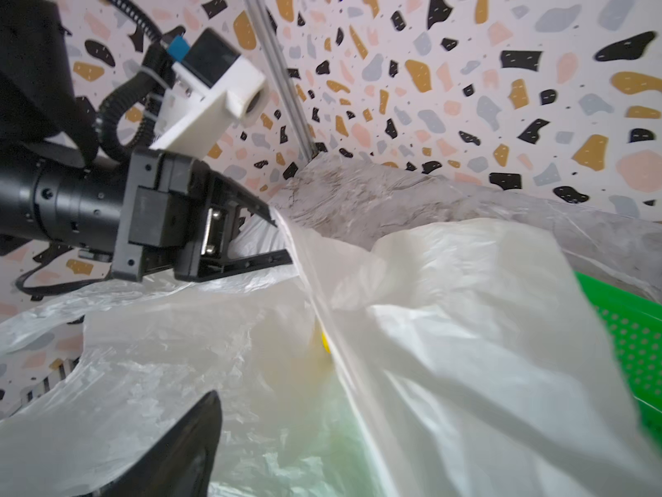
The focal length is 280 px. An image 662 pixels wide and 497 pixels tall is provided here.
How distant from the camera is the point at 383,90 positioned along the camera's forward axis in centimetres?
55.9

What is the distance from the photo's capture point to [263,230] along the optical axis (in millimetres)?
197

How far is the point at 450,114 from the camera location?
504 mm

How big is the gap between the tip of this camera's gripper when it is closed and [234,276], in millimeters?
119

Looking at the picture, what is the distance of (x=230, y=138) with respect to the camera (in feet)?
2.22

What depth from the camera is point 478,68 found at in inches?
16.78

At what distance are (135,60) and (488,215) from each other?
69.3 centimetres

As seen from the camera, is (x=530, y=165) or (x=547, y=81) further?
(x=530, y=165)

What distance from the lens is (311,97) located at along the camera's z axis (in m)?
0.70

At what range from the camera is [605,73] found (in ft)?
1.11

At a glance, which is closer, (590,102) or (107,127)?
(107,127)

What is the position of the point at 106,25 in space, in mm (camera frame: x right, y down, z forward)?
(-382, -355, 479)

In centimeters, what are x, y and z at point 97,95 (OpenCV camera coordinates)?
(-41.2, -25.4, 49.9)

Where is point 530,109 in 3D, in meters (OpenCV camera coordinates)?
(0.306, -0.199, 0.417)

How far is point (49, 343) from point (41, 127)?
1.975 feet

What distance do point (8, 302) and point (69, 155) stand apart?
0.55m

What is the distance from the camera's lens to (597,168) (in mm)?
408

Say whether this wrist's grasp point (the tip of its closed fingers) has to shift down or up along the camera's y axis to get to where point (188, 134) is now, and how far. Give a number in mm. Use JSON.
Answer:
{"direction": "up", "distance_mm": 116}

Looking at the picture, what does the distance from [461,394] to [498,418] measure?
2.1 centimetres

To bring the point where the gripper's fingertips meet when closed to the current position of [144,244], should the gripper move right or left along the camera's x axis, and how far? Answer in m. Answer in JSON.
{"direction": "left", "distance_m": 0.098}

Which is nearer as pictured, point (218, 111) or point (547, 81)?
point (218, 111)

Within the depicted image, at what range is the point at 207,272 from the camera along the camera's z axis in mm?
179

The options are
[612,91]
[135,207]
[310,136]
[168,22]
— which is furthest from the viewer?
[310,136]

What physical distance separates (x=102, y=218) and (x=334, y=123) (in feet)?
2.08

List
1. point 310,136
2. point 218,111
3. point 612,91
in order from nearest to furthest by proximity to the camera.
point 218,111
point 612,91
point 310,136

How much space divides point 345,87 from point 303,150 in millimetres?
244

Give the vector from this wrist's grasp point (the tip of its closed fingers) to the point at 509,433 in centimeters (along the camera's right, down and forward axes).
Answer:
(10.0, 4.8, 6.1)
